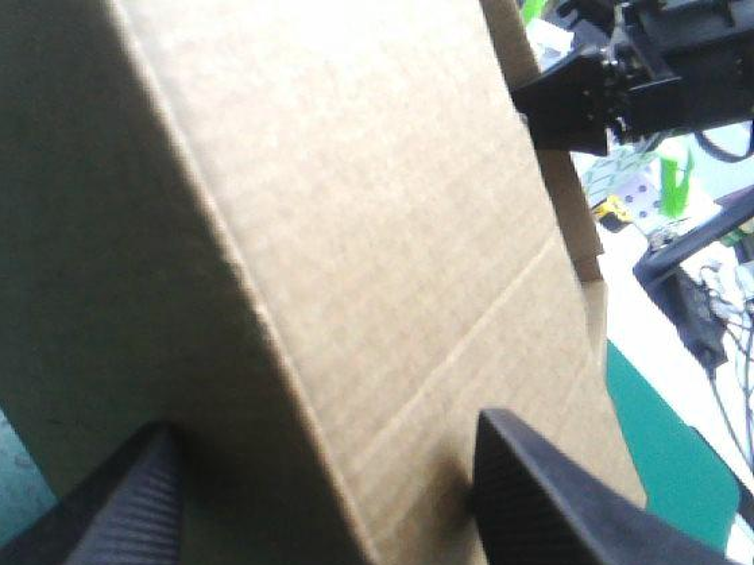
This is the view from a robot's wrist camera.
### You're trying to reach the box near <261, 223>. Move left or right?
left

